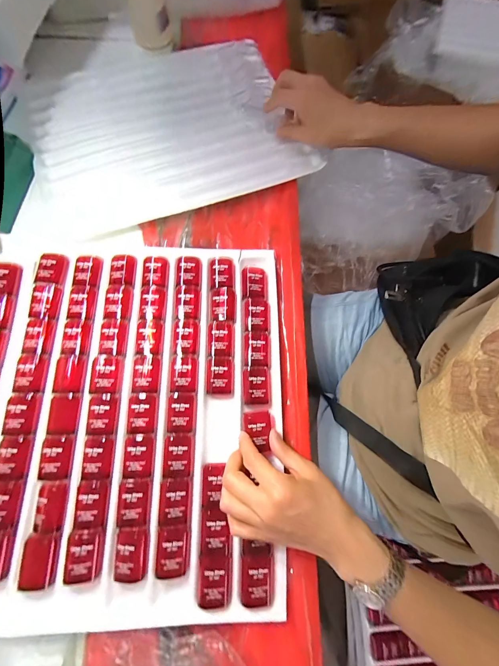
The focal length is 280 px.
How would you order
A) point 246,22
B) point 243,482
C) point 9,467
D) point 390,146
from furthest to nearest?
1. point 246,22
2. point 390,146
3. point 9,467
4. point 243,482

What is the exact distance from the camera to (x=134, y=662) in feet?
0.84

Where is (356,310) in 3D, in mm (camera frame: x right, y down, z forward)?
(160, -33, 418)

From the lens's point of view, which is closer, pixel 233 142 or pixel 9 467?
pixel 9 467

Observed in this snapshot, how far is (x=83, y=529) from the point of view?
10.59 inches

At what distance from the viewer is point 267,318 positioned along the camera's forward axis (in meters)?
0.34

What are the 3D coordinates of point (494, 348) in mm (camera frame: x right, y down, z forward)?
(179, 11, 202)

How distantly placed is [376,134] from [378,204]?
0.33 m

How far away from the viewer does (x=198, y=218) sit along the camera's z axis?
38.9 centimetres

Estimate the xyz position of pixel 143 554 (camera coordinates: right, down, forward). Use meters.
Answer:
(-0.100, 0.208, 0.264)

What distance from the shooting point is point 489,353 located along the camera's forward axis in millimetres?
205

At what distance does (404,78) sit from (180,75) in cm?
69.3

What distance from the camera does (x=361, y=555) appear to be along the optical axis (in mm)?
231

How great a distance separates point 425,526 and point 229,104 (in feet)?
2.07

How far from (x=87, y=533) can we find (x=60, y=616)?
0.07 metres

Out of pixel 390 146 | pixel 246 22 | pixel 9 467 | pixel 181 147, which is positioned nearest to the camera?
pixel 9 467

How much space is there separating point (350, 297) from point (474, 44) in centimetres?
91.0

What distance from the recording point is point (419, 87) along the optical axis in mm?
762

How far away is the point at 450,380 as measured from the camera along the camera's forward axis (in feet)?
0.75

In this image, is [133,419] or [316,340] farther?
[316,340]

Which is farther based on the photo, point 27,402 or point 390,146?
point 390,146

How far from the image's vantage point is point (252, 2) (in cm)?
48.7

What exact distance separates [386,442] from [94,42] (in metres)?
0.78
